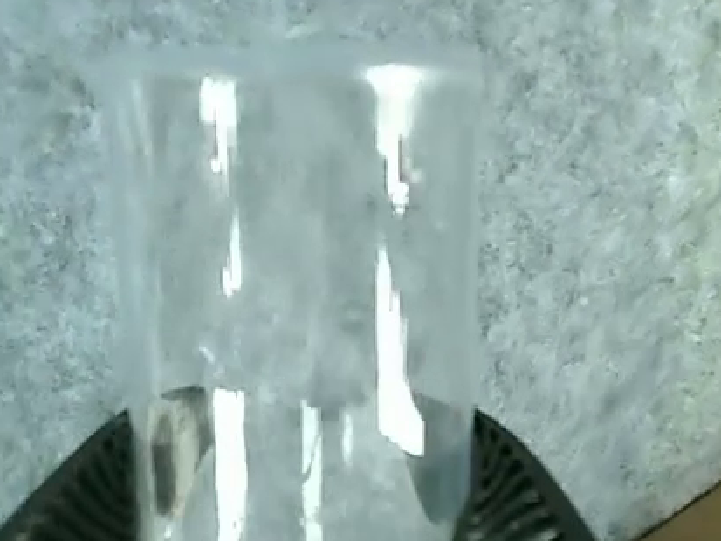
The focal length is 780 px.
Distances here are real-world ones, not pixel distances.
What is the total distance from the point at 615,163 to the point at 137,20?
0.123m

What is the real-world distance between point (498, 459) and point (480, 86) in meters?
0.105

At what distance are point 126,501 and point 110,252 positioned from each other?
0.260ft

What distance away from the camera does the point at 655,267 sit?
218mm

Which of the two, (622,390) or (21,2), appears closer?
(21,2)

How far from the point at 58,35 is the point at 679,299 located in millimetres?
173

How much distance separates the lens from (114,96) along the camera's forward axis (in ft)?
0.529

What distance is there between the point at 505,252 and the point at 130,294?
0.305 feet

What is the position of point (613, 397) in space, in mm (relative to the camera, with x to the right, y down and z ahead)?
(71, 35, 223)

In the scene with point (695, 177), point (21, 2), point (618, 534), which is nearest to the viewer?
point (21, 2)

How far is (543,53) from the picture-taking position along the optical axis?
0.629ft

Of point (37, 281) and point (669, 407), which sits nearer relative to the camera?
point (37, 281)

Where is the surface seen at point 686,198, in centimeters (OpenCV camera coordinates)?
(8.8, -1.9, 21.6)

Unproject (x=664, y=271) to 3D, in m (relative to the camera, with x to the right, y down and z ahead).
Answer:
(0.083, 0.000, 0.219)

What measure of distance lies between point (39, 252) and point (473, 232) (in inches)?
3.98

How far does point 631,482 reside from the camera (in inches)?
9.17

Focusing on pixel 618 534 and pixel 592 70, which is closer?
pixel 592 70

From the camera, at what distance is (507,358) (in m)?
0.209

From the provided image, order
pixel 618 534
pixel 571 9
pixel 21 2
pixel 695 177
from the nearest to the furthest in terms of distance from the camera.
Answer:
1. pixel 21 2
2. pixel 571 9
3. pixel 695 177
4. pixel 618 534

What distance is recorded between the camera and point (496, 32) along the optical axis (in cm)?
18.6

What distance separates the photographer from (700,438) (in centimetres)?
23.8

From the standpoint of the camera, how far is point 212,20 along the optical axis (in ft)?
0.540

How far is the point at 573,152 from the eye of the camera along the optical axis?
0.201 meters
